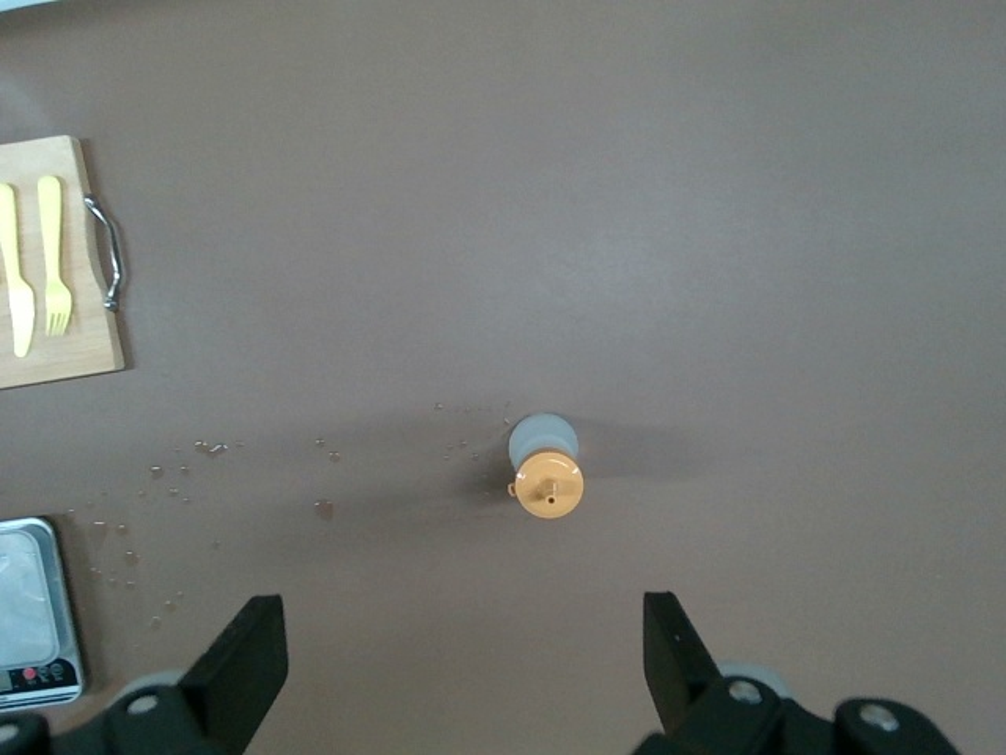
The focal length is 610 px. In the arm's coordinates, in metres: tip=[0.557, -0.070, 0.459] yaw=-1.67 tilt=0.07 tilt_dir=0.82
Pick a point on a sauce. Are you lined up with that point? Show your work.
Sauce: at (546, 466)
Where the gripper would land: (517, 404)
Gap right in the picture ≈ 0.026 m
Gap up in the picture ≈ -0.029 m
Picture right, in the arm's axes = (cos(yaw), sin(yaw)) = (cos(-1.67), sin(-1.67)) = (-0.099, -0.995)
Picture up, in the arm's axes = (-sin(yaw), cos(yaw)) = (0.995, -0.099)
Move = gap right × picture right + gap up × picture up = 0.026 × (-0.099, -0.995) + (-0.029) × (0.995, -0.099) = (-0.031, -0.023) m
Target = tip + move = (0.557, -0.070) + (-0.031, -0.023) = (0.526, -0.093) m
Distance to move = √((-0.031)² + (-0.023)²) = 0.039 m
Lined up (within 0.02 m)? 0.039 ≥ 0.02, so no
